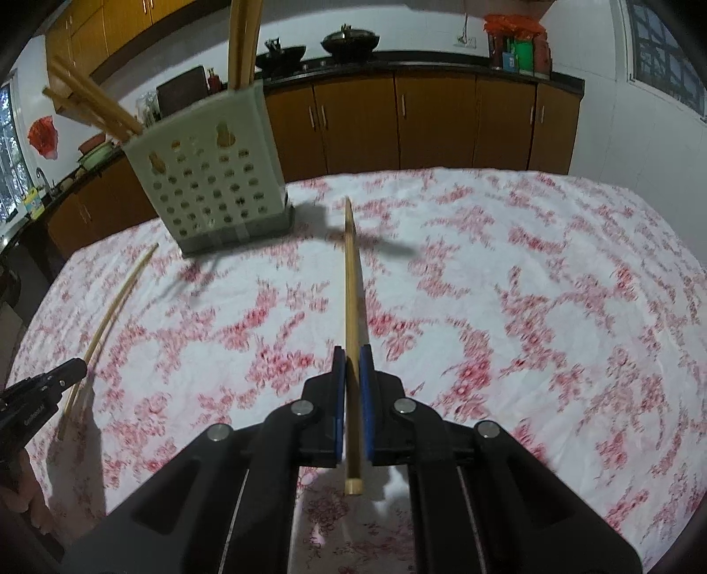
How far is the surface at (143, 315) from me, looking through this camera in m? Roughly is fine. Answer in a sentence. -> The camera is 0.20 m from the surface at (143, 315).
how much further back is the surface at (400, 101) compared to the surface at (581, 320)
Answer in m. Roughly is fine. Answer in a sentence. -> It's 0.92 m farther away.
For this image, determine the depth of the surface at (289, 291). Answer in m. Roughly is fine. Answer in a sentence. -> I'd estimate 0.20 m.
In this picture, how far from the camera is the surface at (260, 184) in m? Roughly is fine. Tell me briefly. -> Maybe 0.22 m.
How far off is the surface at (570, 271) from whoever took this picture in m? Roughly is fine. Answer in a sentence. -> Its depth is about 0.18 m.
